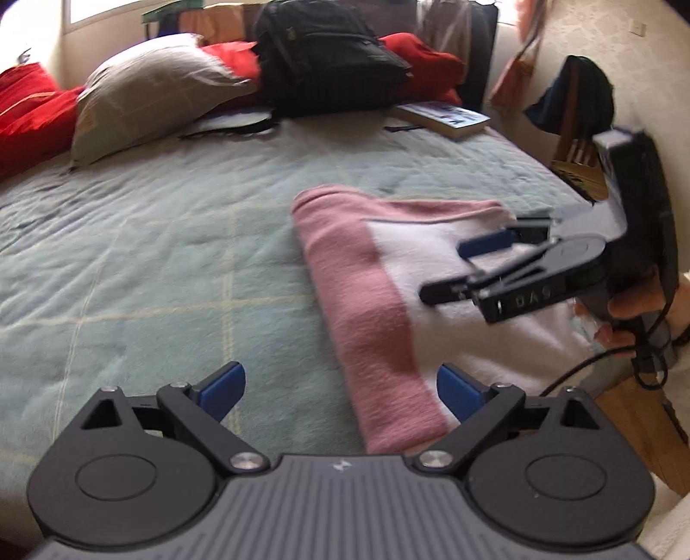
The book located at (449, 119) is it farther from camera than the black backpack located at (332, 60)? True or false?
true

What's the distance from my viewpoint to point (466, 90)?
168.4 cm, roughly.

Find the depth of the wooden chair located at (578, 164).
105.1 cm or so.

Less than 12 cm between the lens and point (245, 365)? True or false?
false

Between point (572, 377) and the pale green bedspread located at (164, 241), what's closest to the camera?
It's point (572, 377).

Does point (205, 452) appear closer to the camera than the grey pillow located at (155, 95) in this picture? True or false?
true

Depth of point (394, 68) from the viewer?
Roughly 59.5 cm.

